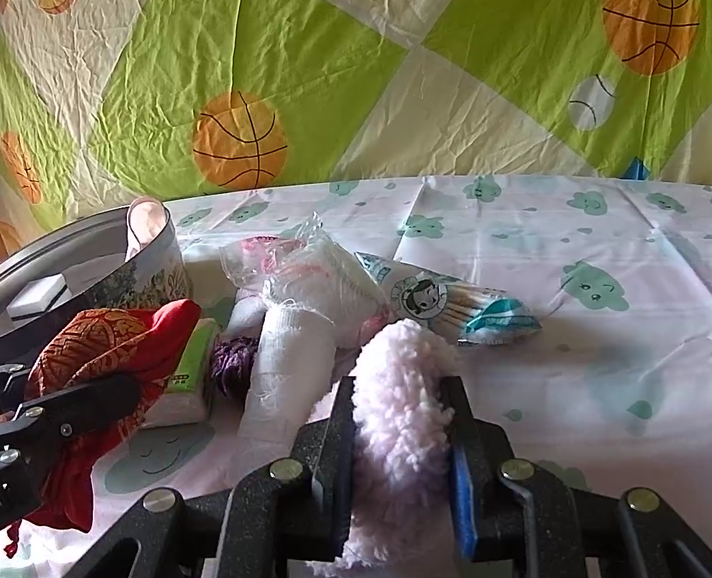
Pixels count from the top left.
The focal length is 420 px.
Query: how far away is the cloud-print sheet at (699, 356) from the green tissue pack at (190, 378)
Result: ~27.6 centimetres
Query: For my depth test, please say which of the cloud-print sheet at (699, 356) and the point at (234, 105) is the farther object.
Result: the point at (234, 105)
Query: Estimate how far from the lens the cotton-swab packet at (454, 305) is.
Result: ~20.8 centimetres
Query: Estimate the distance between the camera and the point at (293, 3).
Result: ~41.0 centimetres
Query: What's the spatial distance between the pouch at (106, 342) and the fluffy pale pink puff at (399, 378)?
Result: ~12.3 centimetres
